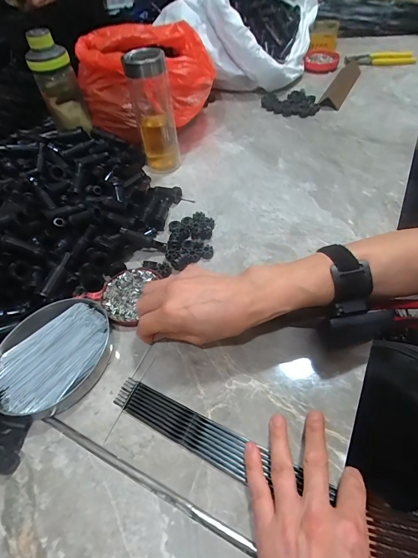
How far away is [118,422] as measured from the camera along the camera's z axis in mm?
318

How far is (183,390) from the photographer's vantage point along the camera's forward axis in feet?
1.103

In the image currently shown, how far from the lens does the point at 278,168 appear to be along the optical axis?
0.557m

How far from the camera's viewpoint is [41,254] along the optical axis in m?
0.412

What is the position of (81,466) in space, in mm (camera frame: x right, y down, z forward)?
(-118, 172, 297)

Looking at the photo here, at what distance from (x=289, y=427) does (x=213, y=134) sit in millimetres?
554

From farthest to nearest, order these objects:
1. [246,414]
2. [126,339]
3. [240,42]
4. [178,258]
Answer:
1. [240,42]
2. [178,258]
3. [126,339]
4. [246,414]

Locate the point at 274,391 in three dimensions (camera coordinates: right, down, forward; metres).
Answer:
(0.066, 0.115, 0.328)

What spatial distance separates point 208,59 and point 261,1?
0.303 meters

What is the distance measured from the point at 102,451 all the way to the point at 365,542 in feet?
0.735

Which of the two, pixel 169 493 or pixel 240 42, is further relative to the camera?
pixel 240 42

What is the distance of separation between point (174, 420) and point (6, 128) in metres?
0.737

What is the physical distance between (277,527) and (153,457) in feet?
0.393

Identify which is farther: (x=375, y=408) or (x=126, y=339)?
(x=375, y=408)

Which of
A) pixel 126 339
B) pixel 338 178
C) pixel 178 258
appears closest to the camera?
pixel 126 339

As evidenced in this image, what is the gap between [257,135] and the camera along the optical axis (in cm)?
62.4

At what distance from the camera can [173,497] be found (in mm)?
276

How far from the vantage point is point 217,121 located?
674 mm

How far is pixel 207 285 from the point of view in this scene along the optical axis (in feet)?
1.045

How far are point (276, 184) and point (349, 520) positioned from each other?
0.444 meters

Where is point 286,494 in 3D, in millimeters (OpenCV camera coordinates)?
(61, 168, 251)

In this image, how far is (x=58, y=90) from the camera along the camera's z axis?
0.584 meters

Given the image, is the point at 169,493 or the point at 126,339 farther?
the point at 126,339
